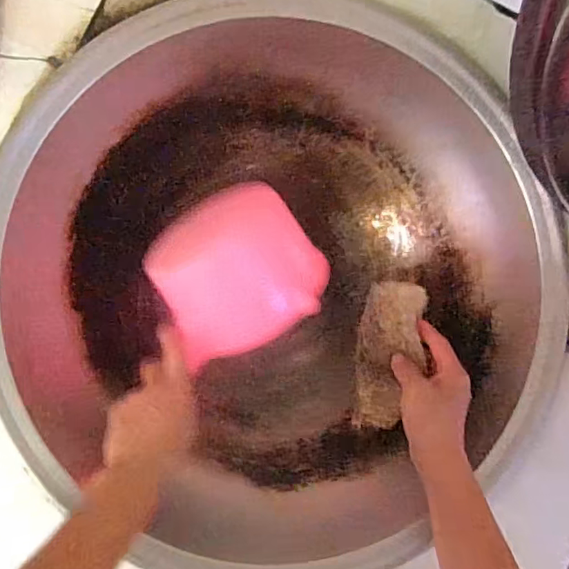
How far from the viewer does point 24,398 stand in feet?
1.458

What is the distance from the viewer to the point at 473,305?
1.897 feet

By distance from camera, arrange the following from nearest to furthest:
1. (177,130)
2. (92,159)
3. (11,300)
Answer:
(11,300) < (92,159) < (177,130)

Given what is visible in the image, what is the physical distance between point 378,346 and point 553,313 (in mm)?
170

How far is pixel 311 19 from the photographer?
1.631 feet

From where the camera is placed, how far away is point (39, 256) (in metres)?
0.465

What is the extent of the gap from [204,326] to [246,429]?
0.151 meters

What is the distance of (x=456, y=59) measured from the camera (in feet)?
1.635

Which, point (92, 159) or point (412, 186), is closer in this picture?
point (92, 159)

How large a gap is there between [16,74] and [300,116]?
287 millimetres

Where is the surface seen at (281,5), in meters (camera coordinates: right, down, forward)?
(-0.003, -0.263, 0.488)

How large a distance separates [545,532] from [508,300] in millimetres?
231

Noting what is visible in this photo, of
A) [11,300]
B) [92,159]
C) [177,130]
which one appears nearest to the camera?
[11,300]

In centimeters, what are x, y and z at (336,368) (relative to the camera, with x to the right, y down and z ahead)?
(6.3, 10.1, 62.7)

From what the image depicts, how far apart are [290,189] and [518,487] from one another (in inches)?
15.78

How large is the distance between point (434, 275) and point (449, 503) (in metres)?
0.258

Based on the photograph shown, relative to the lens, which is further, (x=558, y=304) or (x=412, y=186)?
(x=412, y=186)

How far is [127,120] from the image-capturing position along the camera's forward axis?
0.508 metres

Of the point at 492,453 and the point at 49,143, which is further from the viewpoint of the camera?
the point at 492,453

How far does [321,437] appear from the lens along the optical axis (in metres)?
0.592

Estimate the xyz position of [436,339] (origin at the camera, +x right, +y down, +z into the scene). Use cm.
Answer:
(15.4, 5.5, 52.8)

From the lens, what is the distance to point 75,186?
0.487 metres

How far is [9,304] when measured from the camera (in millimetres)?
445
